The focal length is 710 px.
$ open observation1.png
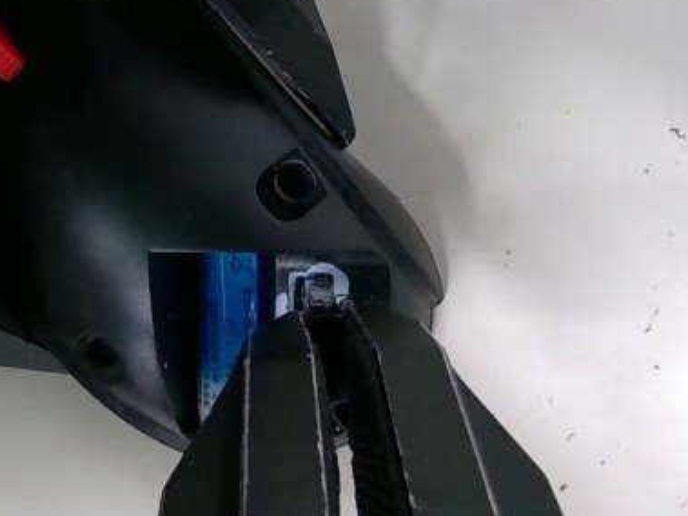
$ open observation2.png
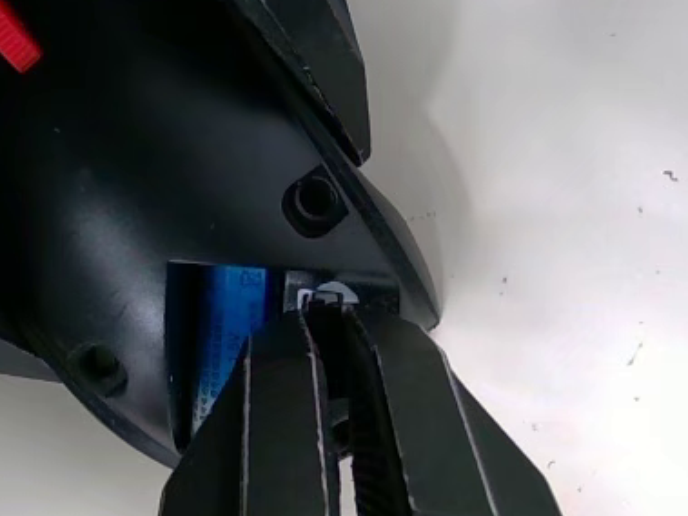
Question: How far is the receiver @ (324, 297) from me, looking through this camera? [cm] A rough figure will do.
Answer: 11

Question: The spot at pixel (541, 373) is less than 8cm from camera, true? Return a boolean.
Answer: False

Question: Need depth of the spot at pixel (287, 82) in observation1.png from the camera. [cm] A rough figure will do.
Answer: 10

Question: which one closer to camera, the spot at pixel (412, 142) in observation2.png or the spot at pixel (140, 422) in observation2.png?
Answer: spot at pixel (140, 422) in observation2.png

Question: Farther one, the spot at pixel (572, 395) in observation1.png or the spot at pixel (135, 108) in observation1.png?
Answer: spot at pixel (572, 395) in observation1.png

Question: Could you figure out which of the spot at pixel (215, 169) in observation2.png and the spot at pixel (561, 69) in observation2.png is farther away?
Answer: spot at pixel (561, 69) in observation2.png

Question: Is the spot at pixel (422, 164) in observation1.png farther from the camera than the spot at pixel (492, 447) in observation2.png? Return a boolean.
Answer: True

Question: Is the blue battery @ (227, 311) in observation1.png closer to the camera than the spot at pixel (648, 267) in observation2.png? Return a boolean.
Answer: True

